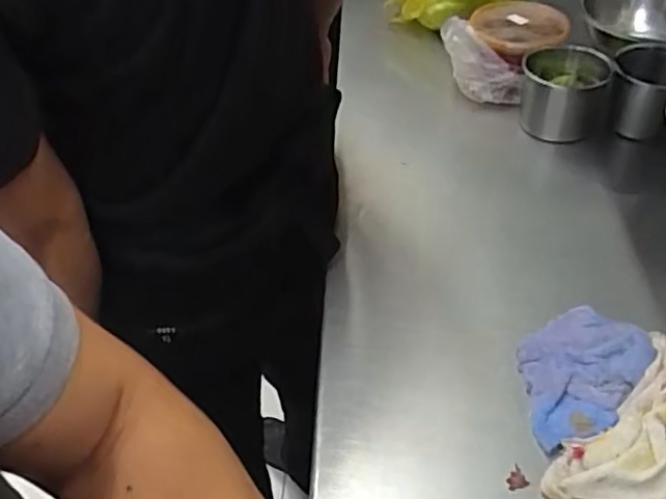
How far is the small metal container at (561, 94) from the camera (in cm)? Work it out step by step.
Opposite edges: (565, 45), (565, 144)
True size ~ 14.5 cm
Size in pixels = 144 - 45 = 99 px
Focal length ~ 660 px
Distance from the camera = focal length * true size / size in pixels = 660 * 14.5 / 99 = 96.7 cm
